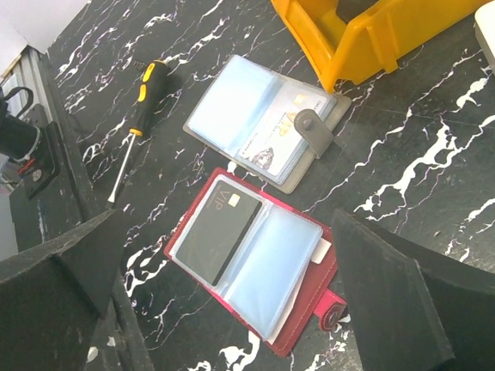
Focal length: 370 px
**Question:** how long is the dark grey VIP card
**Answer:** 0.085m.

